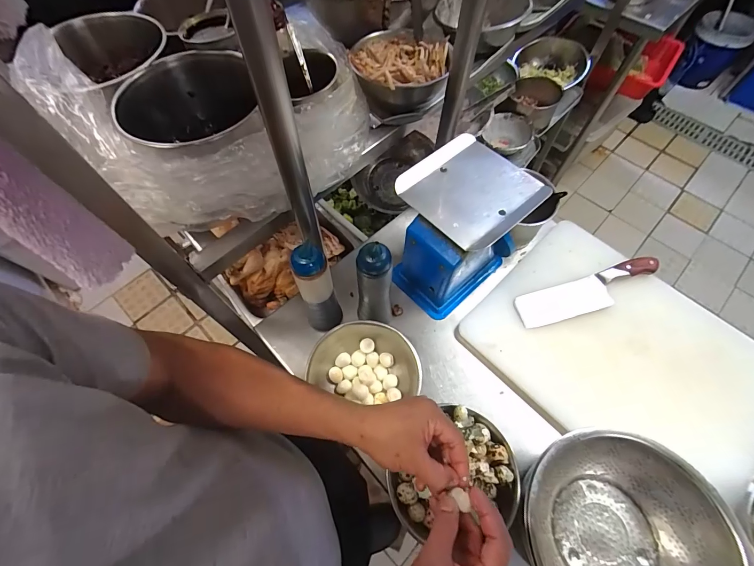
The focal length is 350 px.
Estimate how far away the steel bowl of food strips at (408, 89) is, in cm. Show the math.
Opposite edges: (348, 60), (449, 60)
Physical size ≈ 16.7 cm
Size in the image = 449 − 348 = 101 px
Depth = focal length × physical size / size in the image = 350 × 16.7 / 101 = 57.9 cm
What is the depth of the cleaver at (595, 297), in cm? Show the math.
Opposite edges: (518, 315), (658, 268)
Physical size ≈ 26.6 cm
Size in the image = √((658 − 518)² + (315 − 268)²) = 148 px
Depth = focal length × physical size / size in the image = 350 × 26.6 / 148 = 62.9 cm
